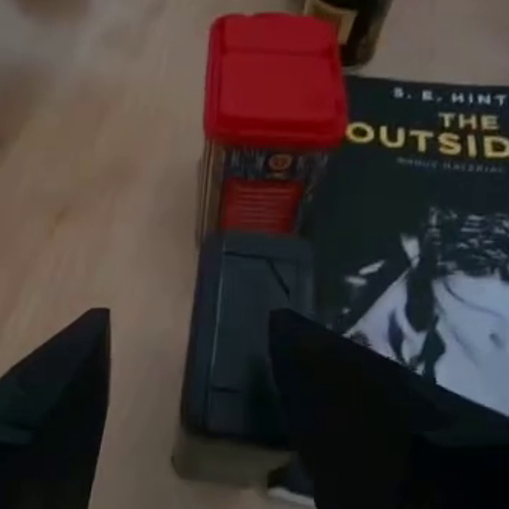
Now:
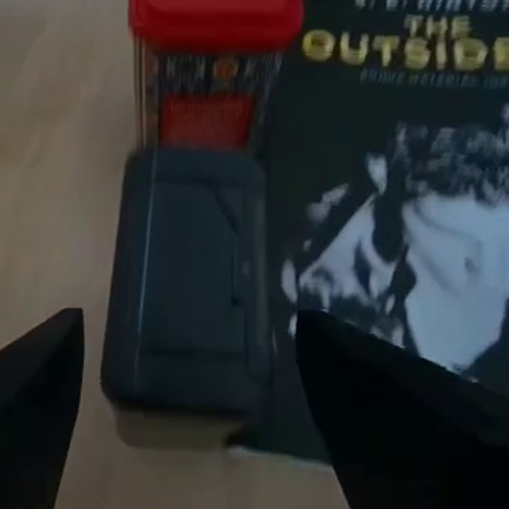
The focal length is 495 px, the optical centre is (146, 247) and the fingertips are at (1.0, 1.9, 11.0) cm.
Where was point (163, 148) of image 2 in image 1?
[225, 224]
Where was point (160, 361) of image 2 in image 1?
[225, 400]
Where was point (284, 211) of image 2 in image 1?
[326, 280]
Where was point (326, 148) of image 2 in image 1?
[365, 226]
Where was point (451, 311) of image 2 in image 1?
[477, 379]
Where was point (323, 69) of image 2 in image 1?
[365, 150]
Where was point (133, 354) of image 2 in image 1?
[205, 392]
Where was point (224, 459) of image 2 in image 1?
[266, 497]
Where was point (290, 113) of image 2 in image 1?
[333, 192]
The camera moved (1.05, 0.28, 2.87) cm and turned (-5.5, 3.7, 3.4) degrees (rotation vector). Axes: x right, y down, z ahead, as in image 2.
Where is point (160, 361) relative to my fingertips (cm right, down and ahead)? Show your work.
Same point in image 1: (225, 400)
Lens distortion: small
With the camera's turn undone = (225, 400) rotated by (5.5, -3.7, -3.4) degrees = (198, 344)
Shift in x = 198 - 160 = 38 px
Pixels from centre = 198 - 146 = 52 px
Depth = (focal length × move right - pixels from centre × move ahead) / shift = (495 × 1.05 - 52 × 2.87) / 38 = (519.75 - 149.24) / 38 = 370.51 / 38 = 9.8 cm
Right of the camera = (x - centre x) × depth / focal length = (160 - 146) × 9.8 / 495 = 0.3 cm
Down from the camera = (y - centre y) × depth / focal length = (361 - 247) × 9.8 / 495 = 2.3 cm
Offset = (right, down, depth) - fingertips = (0.3, 2.3, 9.8) - (1.0, 1.9, 11.0) = (-0.7, 0.4, -1.2) cm
Would closing now pinch that exact spot? yes
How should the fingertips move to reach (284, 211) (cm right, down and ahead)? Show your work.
Same point in image 1: (326, 280)
Lens distortion: small
With the camera's turn undone = (326, 280) rotated by (5.5, -3.7, -3.4) degrees = (291, 223)
Shift in y = 223 - 211 = 12 px
Pixels from centre = 223 - 247 = -24 px
Depth = (focal length × move down - pixels from centre × move ahead) / shift = (495 × 0.28 - (-24) × 2.87) / 12 = (138.6 - (-68.88)) / 12 = 207.48 / 12 = 17.3 cm
Right of the camera = (x - centre x) × depth / focal length = (284 - 146) × 17.3 / 495 = 4.8 cm
Down from the camera = (y - centre y) × depth / focal length = (211 - 247) × 17.3 / 495 = -1.3 cm
Offset = (right, down, depth) - fingertips = (4.8, -1.3, 17.3) - (1.0, 1.9, 11.0) = (3.8, -3.2, 6.3) cm
Would closing now pinch that exact spot? no
